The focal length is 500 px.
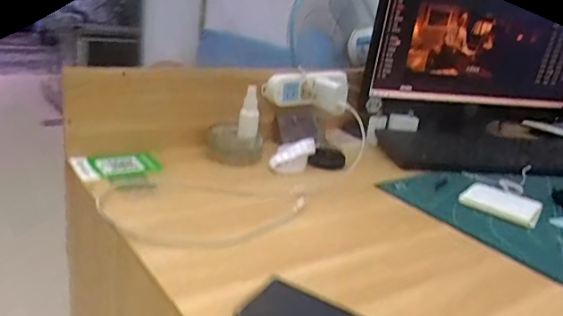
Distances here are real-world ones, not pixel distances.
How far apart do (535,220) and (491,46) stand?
0.495 meters

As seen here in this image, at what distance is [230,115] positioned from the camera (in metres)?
0.812

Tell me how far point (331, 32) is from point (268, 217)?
2.747 feet

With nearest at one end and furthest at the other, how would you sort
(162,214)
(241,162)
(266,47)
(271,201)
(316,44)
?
(162,214), (271,201), (241,162), (316,44), (266,47)

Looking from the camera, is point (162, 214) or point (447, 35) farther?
point (447, 35)

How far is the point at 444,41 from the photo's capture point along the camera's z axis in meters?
1.006

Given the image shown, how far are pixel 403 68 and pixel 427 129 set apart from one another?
0.135 metres

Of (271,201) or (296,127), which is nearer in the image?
(271,201)

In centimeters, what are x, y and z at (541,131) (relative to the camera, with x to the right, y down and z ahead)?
(61.3, -6.2, 117.4)

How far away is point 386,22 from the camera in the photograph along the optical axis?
0.954m

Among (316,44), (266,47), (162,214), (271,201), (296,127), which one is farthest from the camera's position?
(266,47)

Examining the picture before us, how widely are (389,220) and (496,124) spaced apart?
677 millimetres

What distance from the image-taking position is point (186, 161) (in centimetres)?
76.0

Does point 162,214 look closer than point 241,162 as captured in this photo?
Yes

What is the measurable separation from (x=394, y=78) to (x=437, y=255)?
0.474m

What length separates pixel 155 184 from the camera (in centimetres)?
68.1

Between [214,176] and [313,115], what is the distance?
12.32 inches

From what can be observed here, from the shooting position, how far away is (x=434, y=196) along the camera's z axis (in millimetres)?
765

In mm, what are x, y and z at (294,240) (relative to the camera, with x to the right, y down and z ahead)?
(15, 98, 588)

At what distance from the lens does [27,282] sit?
59.04 inches

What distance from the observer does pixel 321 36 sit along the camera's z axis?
1291 millimetres

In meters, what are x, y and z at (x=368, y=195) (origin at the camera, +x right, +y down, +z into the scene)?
(0.126, 0.055, 0.717)

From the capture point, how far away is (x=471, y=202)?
28.91 inches
